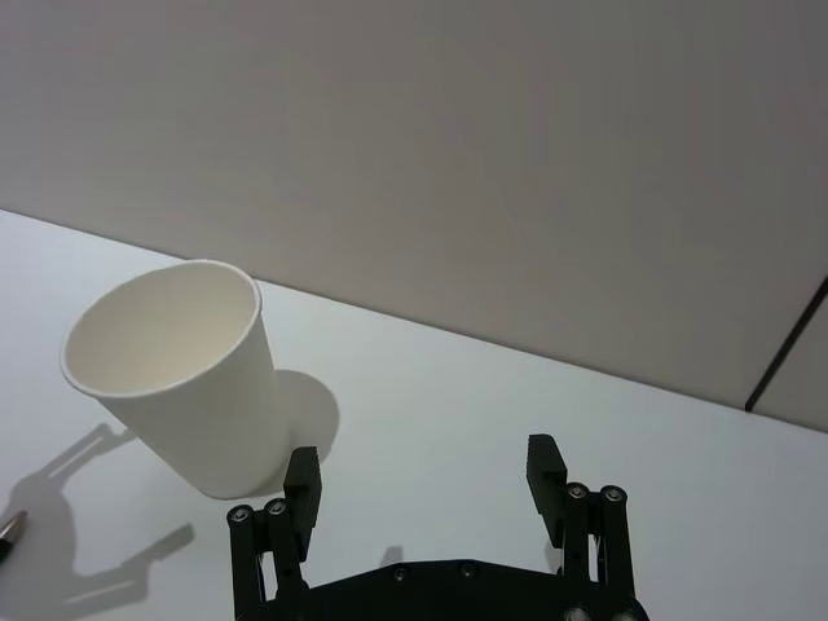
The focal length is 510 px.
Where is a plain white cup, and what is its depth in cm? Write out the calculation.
Position in the image: (171, 352)
Edge pixels: (112, 291), (289, 437)
Size in pixels = √((289 - 112)² + (437 - 291)²) = 229 px
Actual size ≈ 12.5 cm
Depth = focal length × actual size / size in pixels = 510 × 12.5 / 229 = 27.8 cm
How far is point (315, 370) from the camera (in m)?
0.357
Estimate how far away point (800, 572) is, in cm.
24.3
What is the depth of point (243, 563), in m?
0.133
